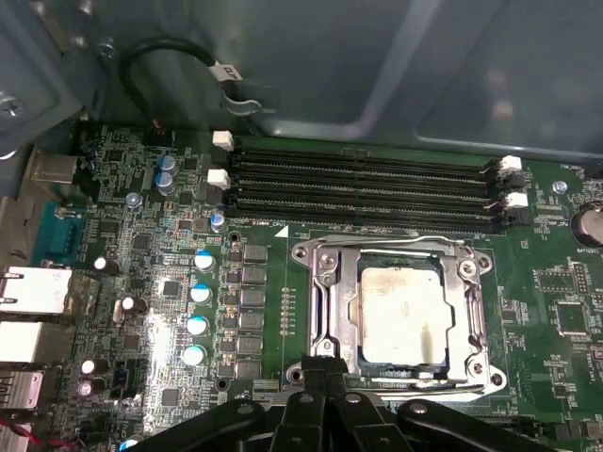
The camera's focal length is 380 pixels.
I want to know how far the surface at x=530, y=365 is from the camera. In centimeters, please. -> It's 18 cm away.
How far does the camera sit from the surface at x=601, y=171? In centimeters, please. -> I'd estimate 22 cm.
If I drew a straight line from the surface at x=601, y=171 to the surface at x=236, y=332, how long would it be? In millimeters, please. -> My estimate is 225 mm.
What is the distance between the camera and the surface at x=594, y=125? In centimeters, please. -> About 19 cm.
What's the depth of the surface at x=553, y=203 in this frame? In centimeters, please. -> Approximately 21 cm.
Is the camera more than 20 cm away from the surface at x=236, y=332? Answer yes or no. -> No
